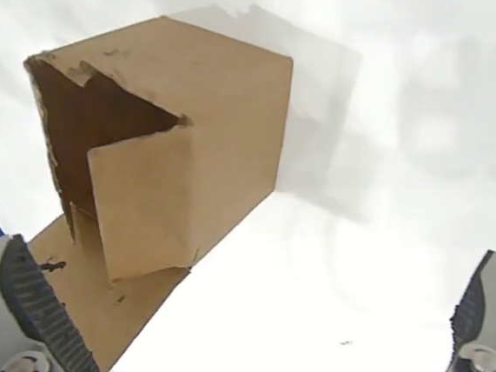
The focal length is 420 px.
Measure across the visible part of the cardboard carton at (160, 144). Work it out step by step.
Physical span ~ 14.1 cm
Endpoints: (158, 18), (163, 301)
Span in pixels = sqrt((163 - 158)**2 + (301 - 18)**2) = 283 px
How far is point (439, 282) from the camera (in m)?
0.232
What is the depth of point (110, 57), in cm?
16.9
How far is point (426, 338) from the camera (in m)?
0.261
